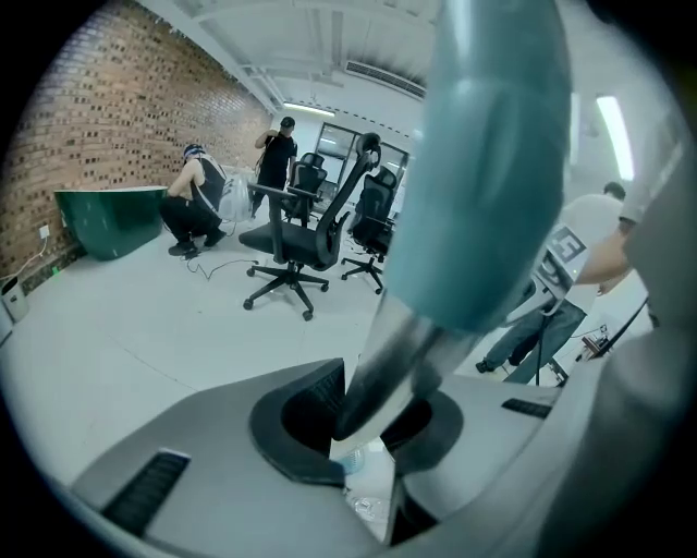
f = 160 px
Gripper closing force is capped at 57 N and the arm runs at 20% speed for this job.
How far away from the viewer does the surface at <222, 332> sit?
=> About 28.6 inches
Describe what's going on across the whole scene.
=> A gripper fills the bottom of the frame, with a teal and metallic-looking object rising up close to the camera. Behind it are black office chairs on a white floor, a person crouching by a dark green tub-like object, and another person standing in black. There's a brick wall on the left and someone in a light top on the right.
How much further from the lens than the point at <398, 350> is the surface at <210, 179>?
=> About 38.3 inches
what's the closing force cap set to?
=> The closing force cap is 57 N.
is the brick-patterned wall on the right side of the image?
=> No, it's on the left side.
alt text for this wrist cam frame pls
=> Fisheye view of a teal and silver object at a gripper, with office chairs and people in a white-floored room behind it.
